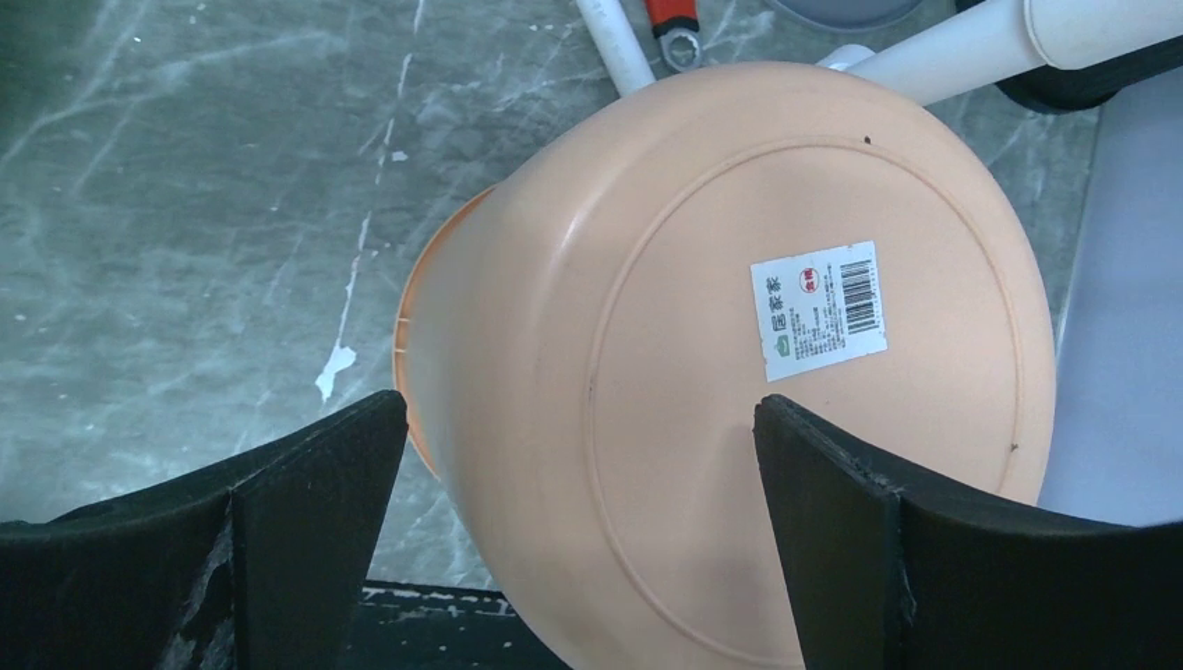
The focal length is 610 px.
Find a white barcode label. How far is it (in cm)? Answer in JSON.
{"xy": [819, 309], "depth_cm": 16.3}
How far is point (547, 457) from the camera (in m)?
0.131
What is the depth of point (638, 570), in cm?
13.8
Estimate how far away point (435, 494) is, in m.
0.378
